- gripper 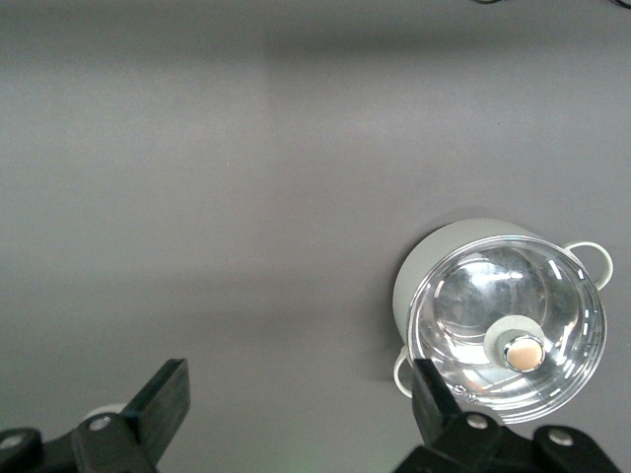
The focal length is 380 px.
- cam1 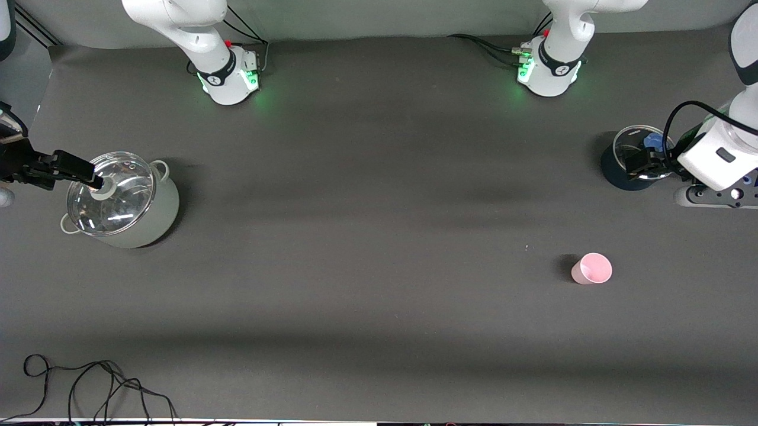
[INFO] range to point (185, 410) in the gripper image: 15.1 cm.
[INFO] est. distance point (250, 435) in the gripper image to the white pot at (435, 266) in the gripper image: 46.0 cm.
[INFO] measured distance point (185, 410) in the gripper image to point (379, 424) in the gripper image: 58.9 cm.
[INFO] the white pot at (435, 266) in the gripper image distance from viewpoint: 47.4 cm.
